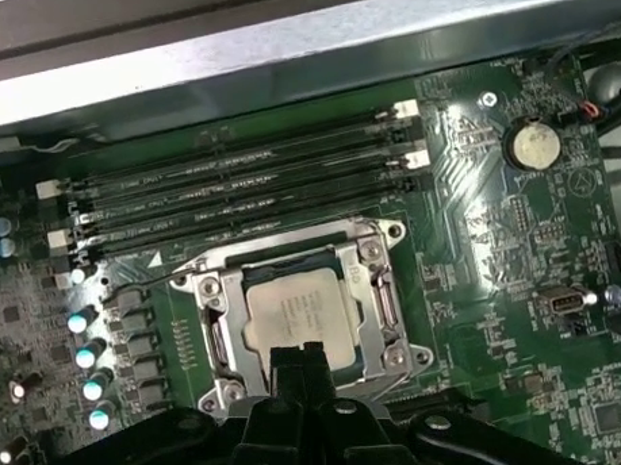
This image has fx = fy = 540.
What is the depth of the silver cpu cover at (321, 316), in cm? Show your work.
Physical span ≈ 8.3 cm
Opposite edges: (204, 341), (398, 300)
Apparent span = √((398 − 204)² + (341 − 300)²) = 198 px
Distance = focal length × physical span / apparent span = 540 × 8.3 / 198 = 22.6 cm
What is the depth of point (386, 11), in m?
0.082
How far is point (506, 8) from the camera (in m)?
0.082
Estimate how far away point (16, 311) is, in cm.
22.9
